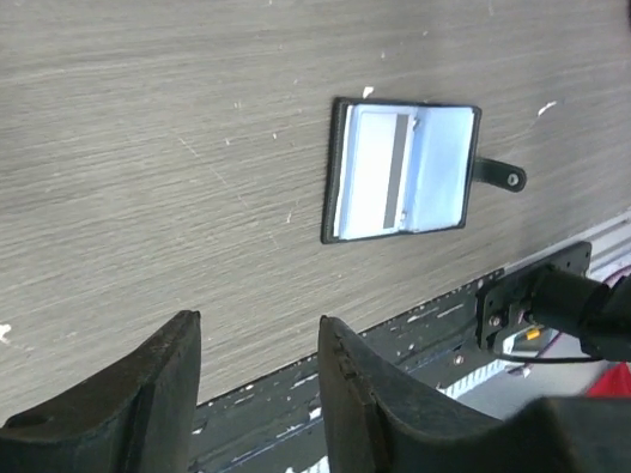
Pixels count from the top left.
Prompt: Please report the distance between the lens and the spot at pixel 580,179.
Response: Around 59.3 centimeters

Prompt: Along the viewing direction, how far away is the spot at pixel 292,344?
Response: Around 38.9 centimeters

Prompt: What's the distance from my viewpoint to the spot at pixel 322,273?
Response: Around 39.1 centimeters

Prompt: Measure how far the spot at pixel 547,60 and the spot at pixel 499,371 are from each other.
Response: Around 32.4 centimeters

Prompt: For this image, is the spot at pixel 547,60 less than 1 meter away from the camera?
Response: Yep

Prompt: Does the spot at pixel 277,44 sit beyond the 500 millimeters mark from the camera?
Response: Nope

